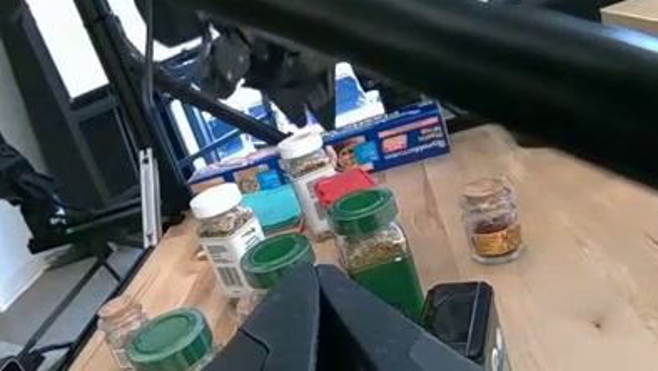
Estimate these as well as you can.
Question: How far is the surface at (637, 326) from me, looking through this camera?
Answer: approx. 33.9 cm

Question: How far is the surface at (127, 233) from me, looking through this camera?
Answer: approx. 84.0 cm

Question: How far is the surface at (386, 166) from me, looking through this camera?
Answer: approx. 70.1 cm

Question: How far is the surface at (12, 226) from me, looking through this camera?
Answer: approx. 242.4 cm

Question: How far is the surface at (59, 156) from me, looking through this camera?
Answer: approx. 270.6 cm

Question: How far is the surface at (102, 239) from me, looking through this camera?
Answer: approx. 84.2 cm

